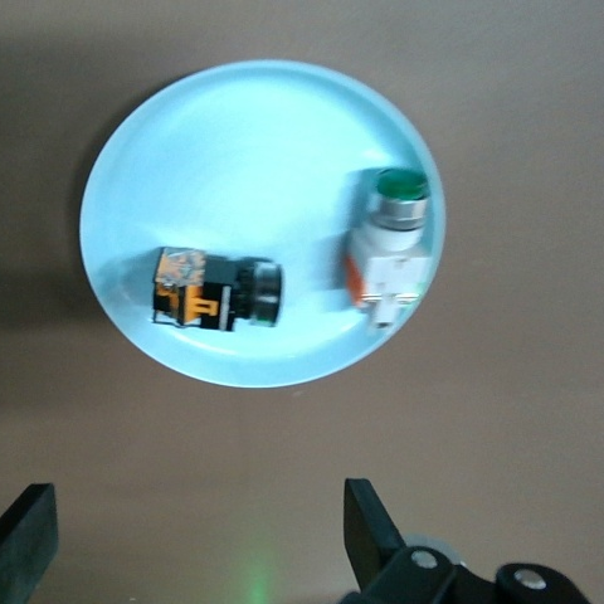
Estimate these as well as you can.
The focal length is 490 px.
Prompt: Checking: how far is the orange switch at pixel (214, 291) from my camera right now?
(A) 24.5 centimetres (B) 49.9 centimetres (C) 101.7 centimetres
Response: A

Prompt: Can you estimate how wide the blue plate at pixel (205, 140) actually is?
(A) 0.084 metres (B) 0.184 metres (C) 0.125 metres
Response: B

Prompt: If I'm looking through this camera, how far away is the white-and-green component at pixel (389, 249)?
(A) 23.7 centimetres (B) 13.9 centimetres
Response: A

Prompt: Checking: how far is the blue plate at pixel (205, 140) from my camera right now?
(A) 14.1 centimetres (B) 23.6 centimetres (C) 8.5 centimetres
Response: B

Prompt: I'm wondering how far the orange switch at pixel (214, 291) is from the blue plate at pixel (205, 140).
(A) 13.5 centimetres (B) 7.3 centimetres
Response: B

